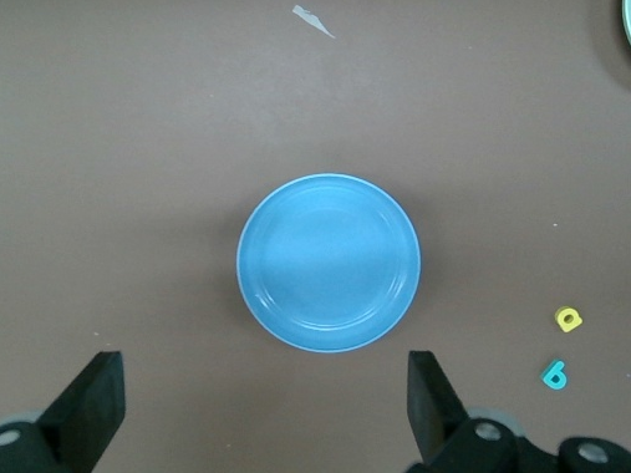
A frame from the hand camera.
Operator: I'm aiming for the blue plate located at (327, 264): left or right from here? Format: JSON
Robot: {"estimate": "right"}
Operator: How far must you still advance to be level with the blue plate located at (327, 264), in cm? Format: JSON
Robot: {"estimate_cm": 37.0}
